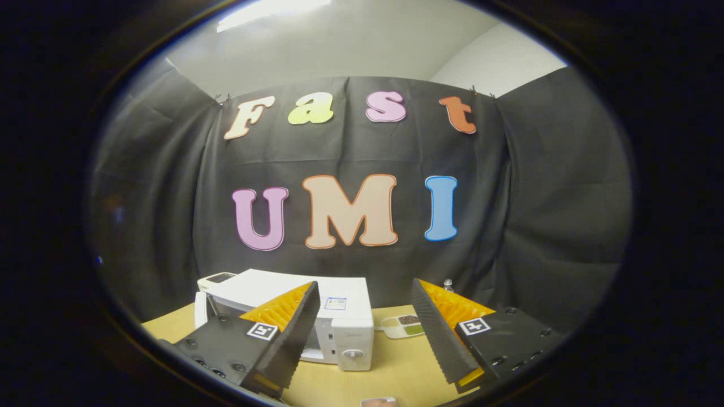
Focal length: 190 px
What depth does the camera see point (300, 116) at?
A: 89 millimeters B: 179 millimeters C: 360 millimeters D: 722 millimeters
D
Looking at this photo, what's the depth of point (318, 106)?
A: 506 millimeters B: 728 millimeters
B
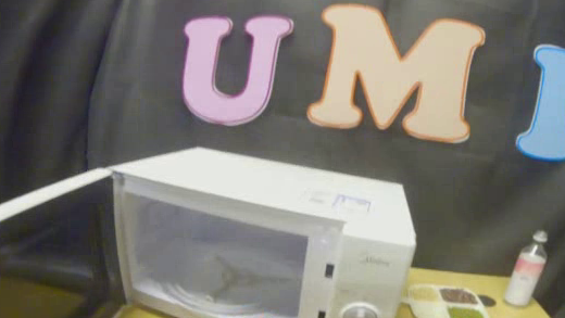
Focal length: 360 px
What depth does the camera see point (404, 22) at?
A: 688 millimeters B: 212 millimeters C: 382 millimeters D: 118 millimeters
A
Looking at this photo, what's the depth of point (537, 132)?
A: 629 millimeters B: 356 millimeters C: 201 millimeters
A
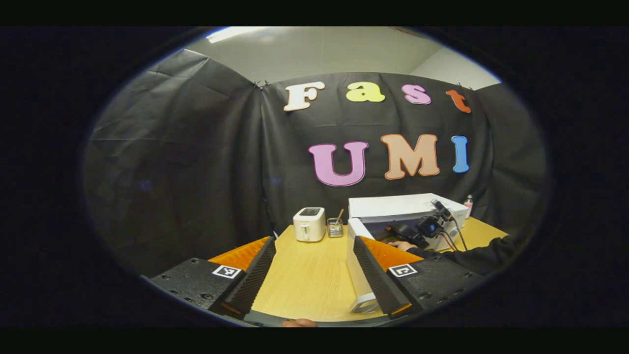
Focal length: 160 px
What depth does the camera see point (228, 163) at?
A: 689 millimeters B: 222 millimeters C: 1215 millimeters D: 391 millimeters
A
Looking at this photo, what's the depth of point (371, 83)?
A: 451 millimeters B: 684 millimeters C: 197 millimeters D: 298 millimeters
B
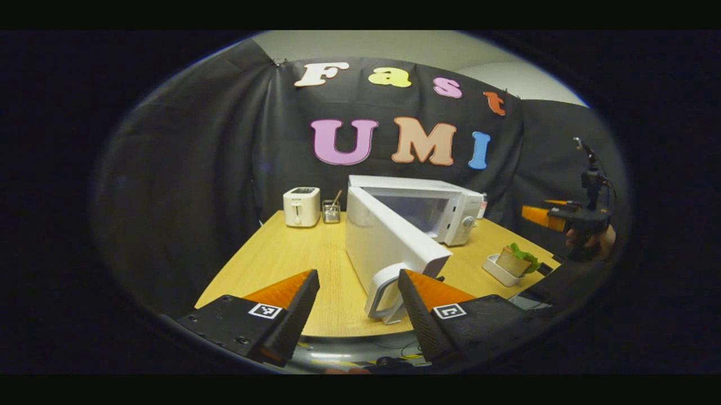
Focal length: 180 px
What depth does the camera see point (261, 263) at?
A: 425 millimeters B: 635 millimeters C: 950 millimeters
A
Looking at this photo, what's the depth of point (339, 191)?
A: 3327 millimeters B: 894 millimeters C: 464 millimeters D: 1725 millimeters
B
